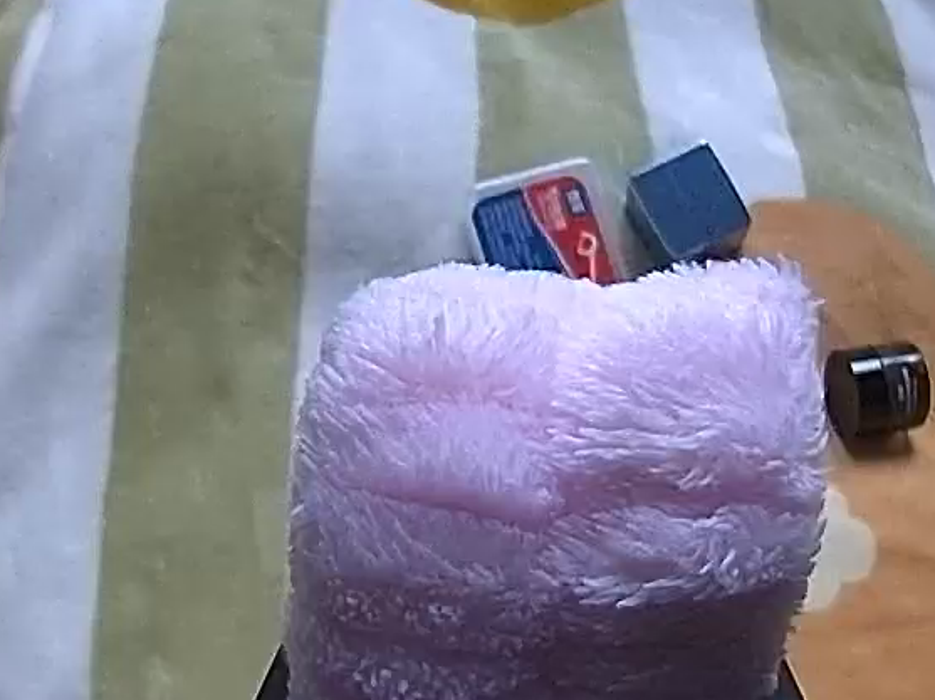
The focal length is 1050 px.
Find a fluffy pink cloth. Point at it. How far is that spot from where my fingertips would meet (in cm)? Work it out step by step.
Where the fingertips would meet: pixel (526, 676), depth ≈ 13.1 cm
Fluffy pink cloth: pixel (554, 496), depth ≈ 9.2 cm
Forward = object depth - fingertip depth = 9.2 - 13.1 = -3.9 cm
Right of the fingertips ≈ 0.3 cm
Down from the fingertips ≈ -2.7 cm
Distance = √(forward² + right² + down²) = √((-3.9)² + 0.3² + (-2.7)²) = 4.8 cm
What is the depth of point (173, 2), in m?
0.462
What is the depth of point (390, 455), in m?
0.093
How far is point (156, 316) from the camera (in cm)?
40.9
